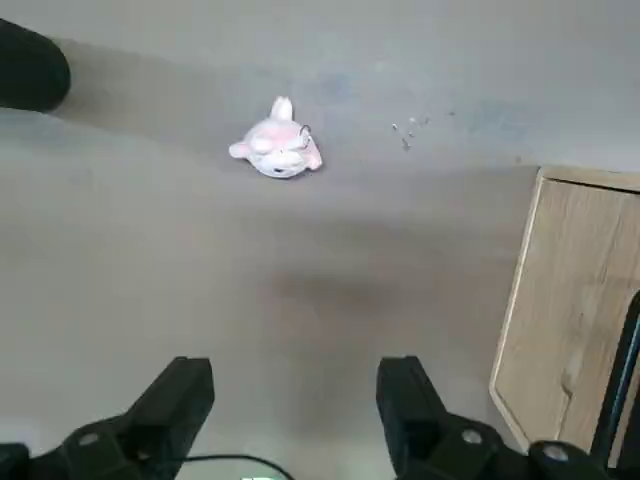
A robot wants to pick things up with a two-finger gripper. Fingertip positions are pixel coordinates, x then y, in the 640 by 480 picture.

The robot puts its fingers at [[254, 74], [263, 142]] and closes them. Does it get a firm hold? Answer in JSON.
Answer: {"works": false, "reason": "finger_hits_object"}

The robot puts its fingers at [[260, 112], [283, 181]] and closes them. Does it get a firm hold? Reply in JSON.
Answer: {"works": true}

